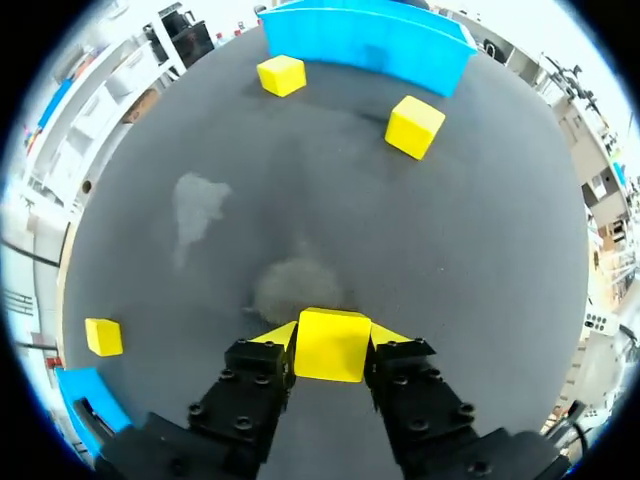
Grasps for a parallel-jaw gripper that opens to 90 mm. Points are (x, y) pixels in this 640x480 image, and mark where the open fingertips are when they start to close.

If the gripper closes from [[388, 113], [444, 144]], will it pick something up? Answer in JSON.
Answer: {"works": true}

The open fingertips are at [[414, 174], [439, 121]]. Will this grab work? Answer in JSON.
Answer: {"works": true}

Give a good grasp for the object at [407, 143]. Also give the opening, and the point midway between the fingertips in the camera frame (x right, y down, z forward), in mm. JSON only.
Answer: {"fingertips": [[380, 117], [442, 153]], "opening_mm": 54, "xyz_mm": [62, -83, 135]}

